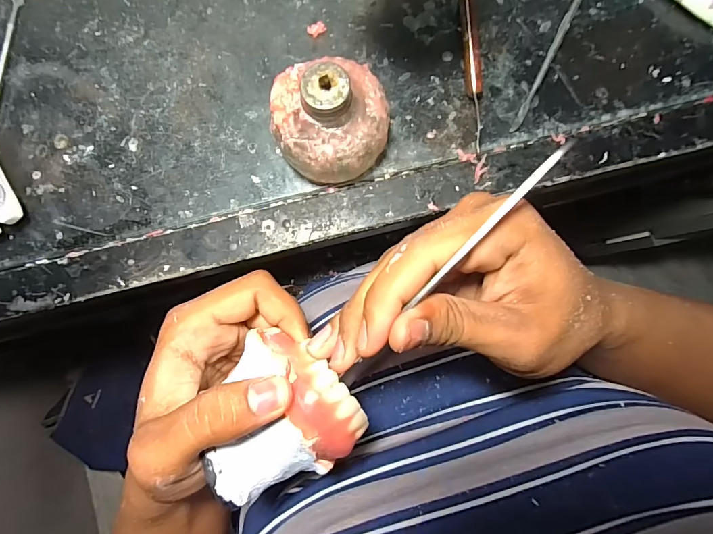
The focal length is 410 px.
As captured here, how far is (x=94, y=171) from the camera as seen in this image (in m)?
0.282

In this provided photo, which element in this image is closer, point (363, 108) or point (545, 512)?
point (545, 512)

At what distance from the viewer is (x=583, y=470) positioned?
0.716ft

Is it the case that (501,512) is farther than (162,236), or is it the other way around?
(162,236)

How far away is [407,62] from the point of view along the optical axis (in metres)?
0.296

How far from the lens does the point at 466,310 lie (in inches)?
7.14

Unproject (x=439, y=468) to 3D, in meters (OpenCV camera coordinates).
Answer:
(0.047, 0.115, 0.240)

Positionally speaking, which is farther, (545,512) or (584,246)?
(584,246)

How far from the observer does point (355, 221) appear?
0.948 ft

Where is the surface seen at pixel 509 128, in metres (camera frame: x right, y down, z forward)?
(0.110, -0.101, 0.293)

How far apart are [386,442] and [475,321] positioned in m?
0.121

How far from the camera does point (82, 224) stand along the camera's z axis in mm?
280

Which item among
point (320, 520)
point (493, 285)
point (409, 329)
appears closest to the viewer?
point (409, 329)

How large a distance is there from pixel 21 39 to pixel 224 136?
173 mm

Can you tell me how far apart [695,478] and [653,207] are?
542 mm

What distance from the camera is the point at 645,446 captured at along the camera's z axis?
0.221m

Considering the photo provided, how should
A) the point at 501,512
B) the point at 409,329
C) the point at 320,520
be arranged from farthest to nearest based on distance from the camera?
the point at 320,520 > the point at 501,512 > the point at 409,329

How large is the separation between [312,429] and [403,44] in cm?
27.0

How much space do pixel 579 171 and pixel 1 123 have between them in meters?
0.425

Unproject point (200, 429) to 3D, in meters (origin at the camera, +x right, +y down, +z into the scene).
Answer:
(-0.062, 0.063, 0.160)

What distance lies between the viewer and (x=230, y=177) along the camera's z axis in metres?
0.287

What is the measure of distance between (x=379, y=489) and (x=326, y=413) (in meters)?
0.092

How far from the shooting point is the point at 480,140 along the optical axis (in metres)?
0.294
